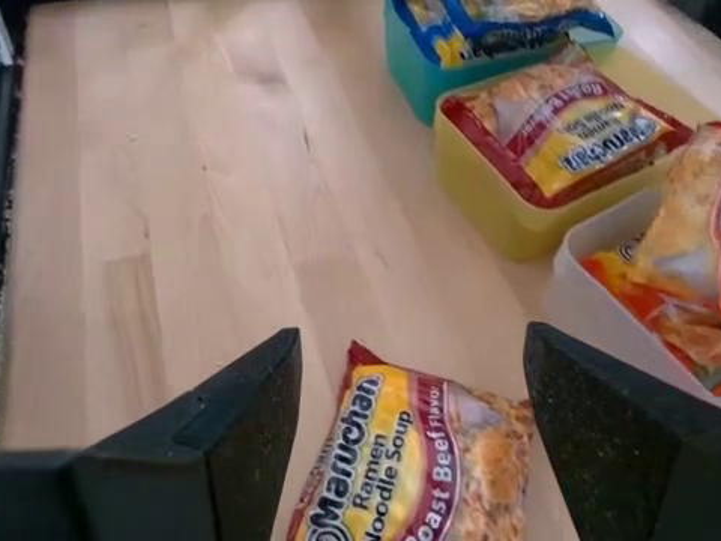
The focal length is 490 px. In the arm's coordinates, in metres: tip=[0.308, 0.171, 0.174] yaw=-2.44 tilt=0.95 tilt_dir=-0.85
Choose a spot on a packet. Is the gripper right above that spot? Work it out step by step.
Packet: pixel (418, 475)
Going straight down, the gripper lands at: (392, 487)
Gap right in the image: about 0.013 m
Gap up in the image: about 0.006 m
Image right, in the arm's axes = (cos(yaw), sin(yaw)) = (cos(-2.44), sin(-2.44)) = (-0.764, -0.645)
Image up, in the arm's axes = (-sin(yaw), cos(yaw)) = (0.645, -0.764)
Move = gap right * image right + gap up * image up = 0.013 * (-0.764, -0.645) + 0.006 * (0.645, -0.764) = (-0.006, -0.013) m
Goal = tip + move = (0.308, 0.171) + (-0.006, -0.013) = (0.302, 0.158) m
Distance to move = sqrt((-0.006)^2 + (-0.013)^2) = 0.014 m
Lined up (within 0.02 m)? 0.014 < 0.02, so yes
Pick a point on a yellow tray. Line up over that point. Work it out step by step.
Yellow tray: pixel (521, 227)
Going straight down, the gripper lands at: (392, 487)
Gap right in the image: about 0.087 m
Gap up in the image: about 0.156 m
Image right, in the arm's axes = (cos(yaw), sin(yaw)) = (cos(-2.44), sin(-2.44)) = (-0.764, -0.645)
Image up, in the arm's axes = (-sin(yaw), cos(yaw)) = (0.645, -0.764)
Move = gap right * image right + gap up * image up = 0.087 * (-0.764, -0.645) + 0.156 * (0.645, -0.764) = (0.034, -0.175) m
Goal = tip + move = (0.308, 0.171) + (0.034, -0.175) = (0.342, -0.004) m
Distance to move = sqrt(0.034^2 + (-0.175)^2) = 0.178 m
Lined up before moving (within 0.02 m)? 0.178 >= 0.02, so no
